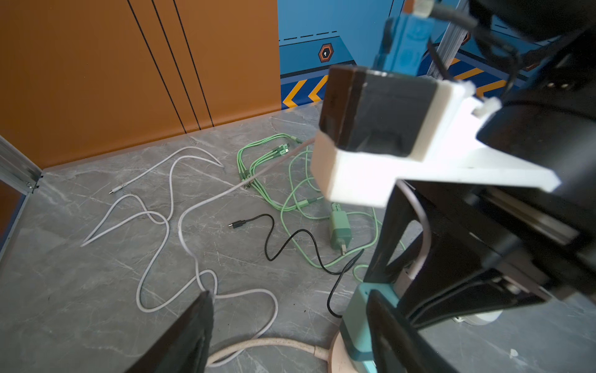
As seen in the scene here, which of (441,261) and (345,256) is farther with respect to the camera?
(345,256)

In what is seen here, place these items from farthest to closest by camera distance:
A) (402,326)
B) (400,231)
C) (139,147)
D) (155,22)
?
1. (139,147)
2. (155,22)
3. (400,231)
4. (402,326)

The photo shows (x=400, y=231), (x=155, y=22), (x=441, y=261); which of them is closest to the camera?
(x=441, y=261)

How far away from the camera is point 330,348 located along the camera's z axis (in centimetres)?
25.3

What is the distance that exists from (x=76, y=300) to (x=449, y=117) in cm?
46.2

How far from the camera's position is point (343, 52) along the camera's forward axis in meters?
0.59

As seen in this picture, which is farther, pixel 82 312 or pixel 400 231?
pixel 82 312

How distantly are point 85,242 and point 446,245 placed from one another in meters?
0.49

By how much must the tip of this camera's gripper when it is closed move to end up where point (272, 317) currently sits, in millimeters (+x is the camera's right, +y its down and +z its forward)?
(-26, 121, 188)

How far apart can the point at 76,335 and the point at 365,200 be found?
40.8 centimetres

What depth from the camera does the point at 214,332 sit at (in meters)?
0.28

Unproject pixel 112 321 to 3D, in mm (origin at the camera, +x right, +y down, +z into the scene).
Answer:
(-242, 177, 283)

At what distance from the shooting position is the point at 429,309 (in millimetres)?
124

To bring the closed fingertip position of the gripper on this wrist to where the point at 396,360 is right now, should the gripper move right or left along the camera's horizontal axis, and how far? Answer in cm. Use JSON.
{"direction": "right", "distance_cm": 3.6}

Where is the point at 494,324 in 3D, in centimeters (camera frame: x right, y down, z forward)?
(27.3, 17.9, 28.0)

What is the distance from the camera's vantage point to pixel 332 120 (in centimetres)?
7.4

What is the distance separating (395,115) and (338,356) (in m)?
0.27

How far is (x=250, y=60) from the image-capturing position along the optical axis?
1.662 ft

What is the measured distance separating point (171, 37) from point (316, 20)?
32.6cm

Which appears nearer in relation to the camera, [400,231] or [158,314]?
[400,231]

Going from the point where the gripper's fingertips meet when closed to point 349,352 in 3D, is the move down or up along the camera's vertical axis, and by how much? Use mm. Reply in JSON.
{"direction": "down", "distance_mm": 60}

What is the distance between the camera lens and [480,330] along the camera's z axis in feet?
0.90

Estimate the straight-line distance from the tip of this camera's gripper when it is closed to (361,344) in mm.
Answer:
81

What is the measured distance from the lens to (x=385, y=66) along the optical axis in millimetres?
72

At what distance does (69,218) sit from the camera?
381mm

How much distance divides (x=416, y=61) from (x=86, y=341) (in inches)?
17.04

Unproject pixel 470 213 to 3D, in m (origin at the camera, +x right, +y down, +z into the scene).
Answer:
(0.085, 0.014, 0.099)
